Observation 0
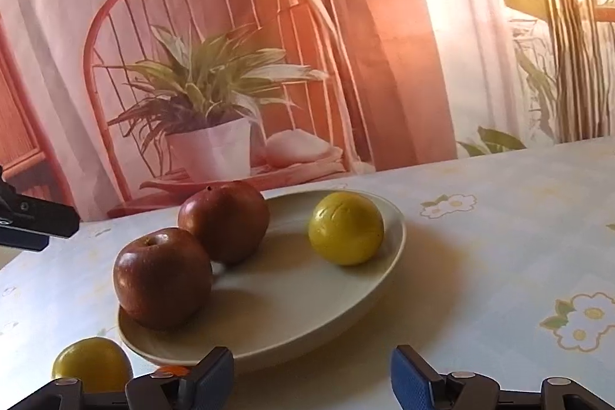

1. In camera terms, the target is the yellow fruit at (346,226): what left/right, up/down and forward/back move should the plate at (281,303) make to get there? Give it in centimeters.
right 4, up 5, back 1
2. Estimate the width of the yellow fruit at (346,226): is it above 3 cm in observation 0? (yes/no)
Yes.
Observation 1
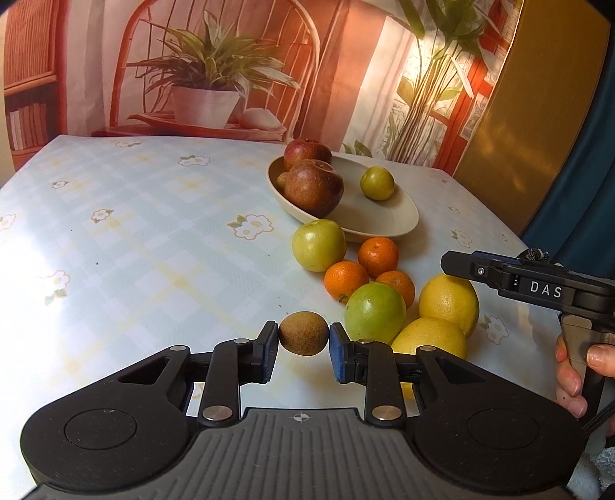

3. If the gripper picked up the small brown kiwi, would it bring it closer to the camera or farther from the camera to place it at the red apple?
farther
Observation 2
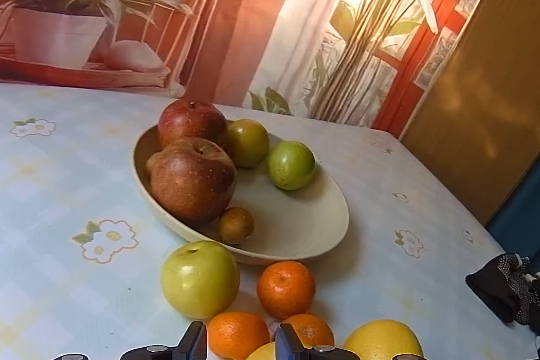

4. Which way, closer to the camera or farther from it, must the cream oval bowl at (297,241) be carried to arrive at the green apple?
closer
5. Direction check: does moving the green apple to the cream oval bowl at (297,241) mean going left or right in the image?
right
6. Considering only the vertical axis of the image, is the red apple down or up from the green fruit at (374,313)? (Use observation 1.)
up
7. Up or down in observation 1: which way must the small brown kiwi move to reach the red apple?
up
